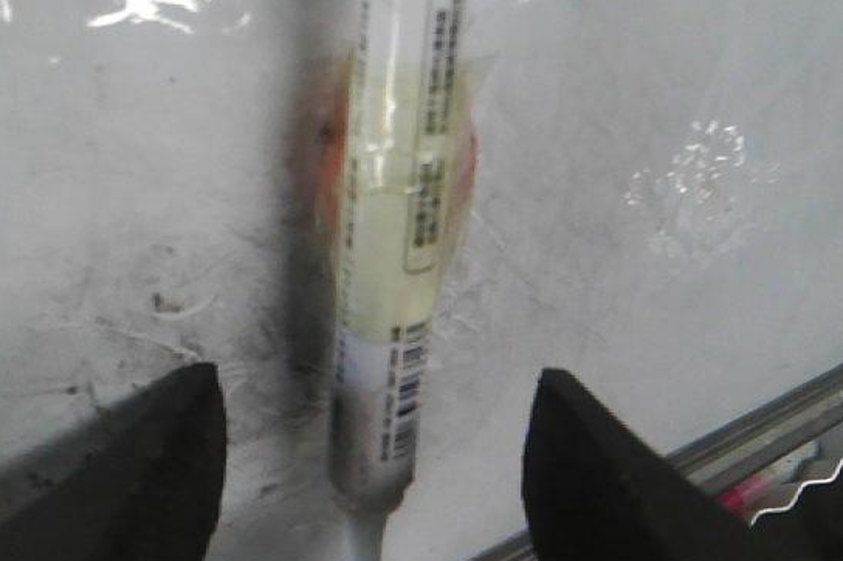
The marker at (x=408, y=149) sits 0.04 metres from the gripper's fingertips.
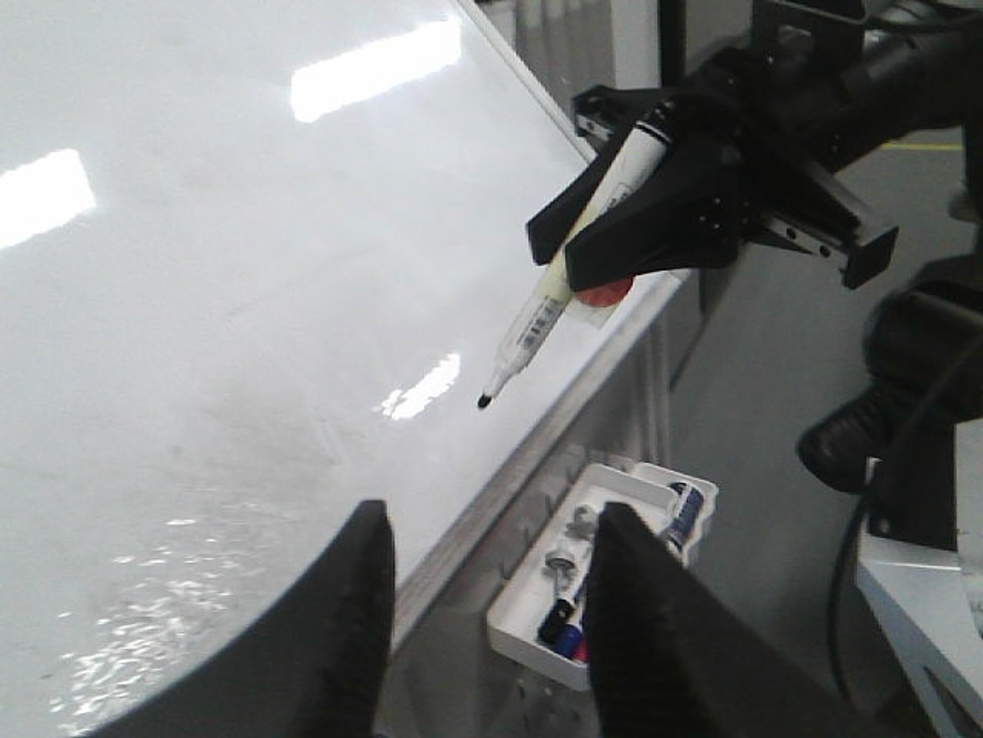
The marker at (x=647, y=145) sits 0.22 metres from the gripper's fingertips.
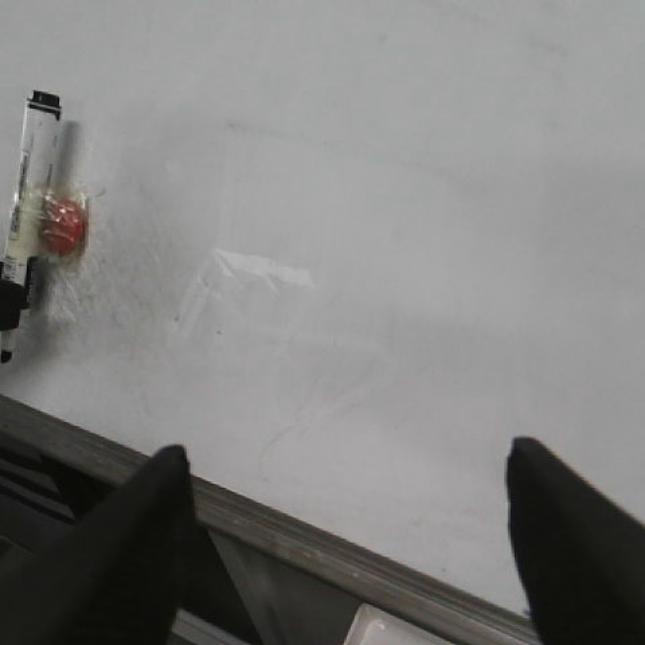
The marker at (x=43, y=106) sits 0.30 metres from the gripper's fingertips.
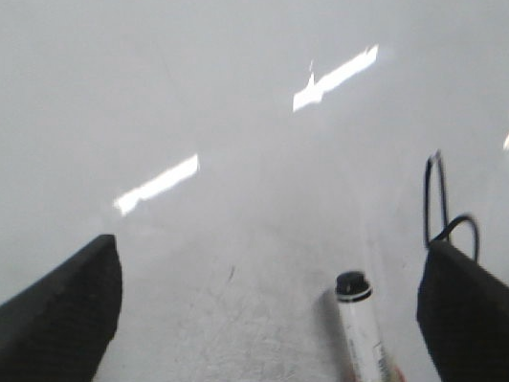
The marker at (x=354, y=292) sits 0.11 metres from the gripper's fingertips.
